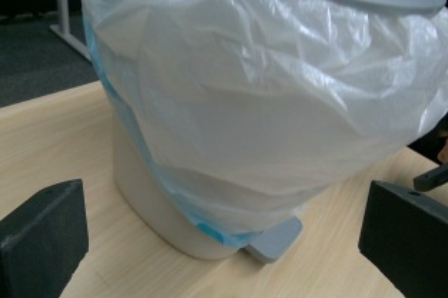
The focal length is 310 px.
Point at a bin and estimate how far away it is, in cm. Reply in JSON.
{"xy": [265, 122], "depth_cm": 14.6}
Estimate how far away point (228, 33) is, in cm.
12.7
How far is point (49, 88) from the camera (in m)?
1.57
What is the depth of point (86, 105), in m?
0.44
